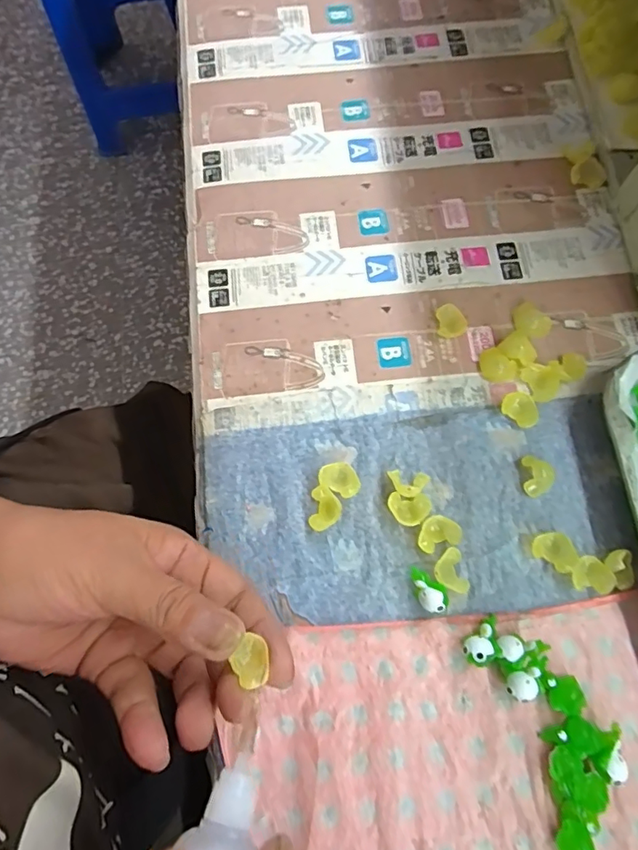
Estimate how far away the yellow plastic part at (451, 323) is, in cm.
32.5
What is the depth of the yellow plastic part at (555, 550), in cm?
28.5
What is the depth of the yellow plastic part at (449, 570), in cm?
28.1
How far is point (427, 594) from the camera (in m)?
0.27
